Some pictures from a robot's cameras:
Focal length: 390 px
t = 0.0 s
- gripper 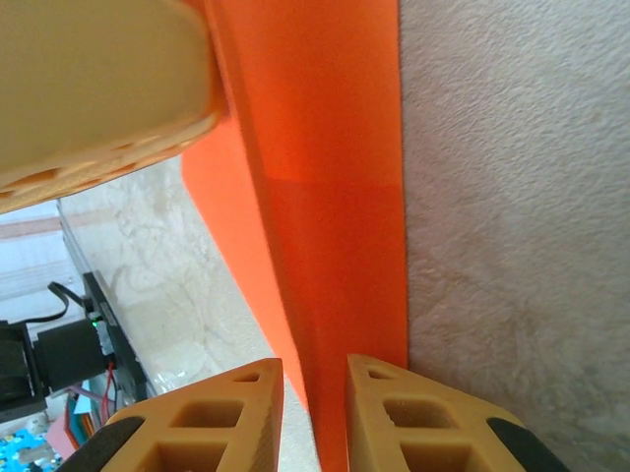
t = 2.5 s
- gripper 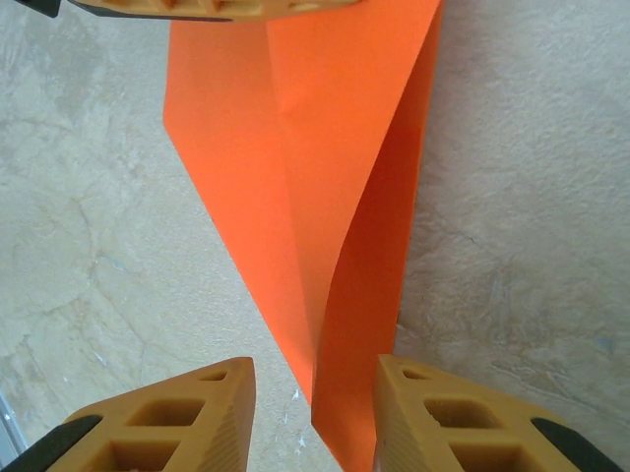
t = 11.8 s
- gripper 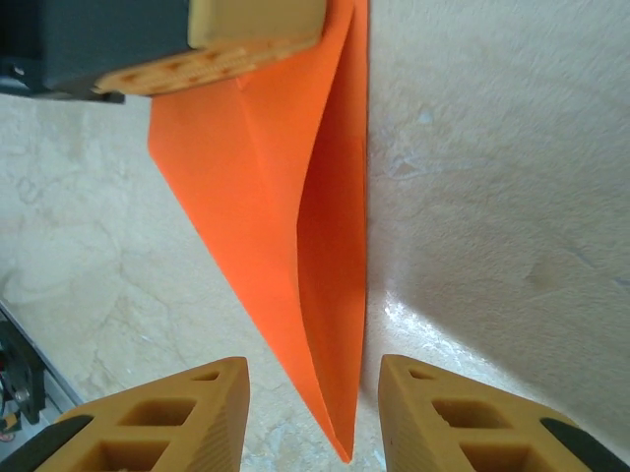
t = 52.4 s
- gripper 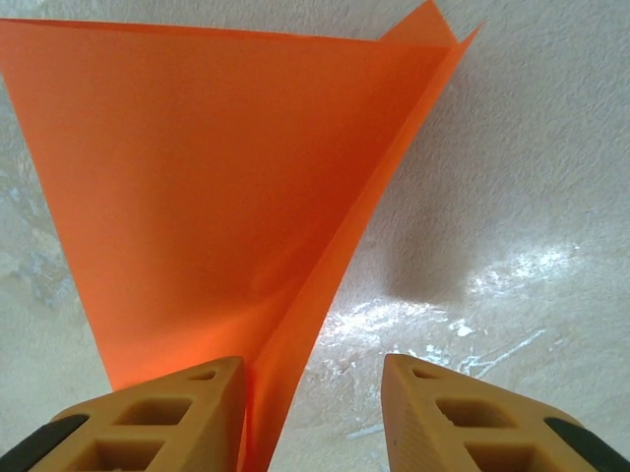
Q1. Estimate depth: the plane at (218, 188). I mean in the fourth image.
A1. I'd say 104 millimetres.

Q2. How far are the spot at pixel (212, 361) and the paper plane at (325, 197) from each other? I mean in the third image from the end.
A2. My estimate is 75 millimetres.

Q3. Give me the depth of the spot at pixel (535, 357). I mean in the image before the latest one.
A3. I'd say 94 millimetres.

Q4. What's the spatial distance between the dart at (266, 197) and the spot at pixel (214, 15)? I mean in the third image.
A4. They're about 61 millimetres apart.

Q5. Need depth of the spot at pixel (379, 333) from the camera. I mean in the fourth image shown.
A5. Approximately 114 millimetres.

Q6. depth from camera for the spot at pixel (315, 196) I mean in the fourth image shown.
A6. It's 100 millimetres away.

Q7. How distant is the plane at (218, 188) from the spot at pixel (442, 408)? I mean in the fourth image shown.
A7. About 74 millimetres.

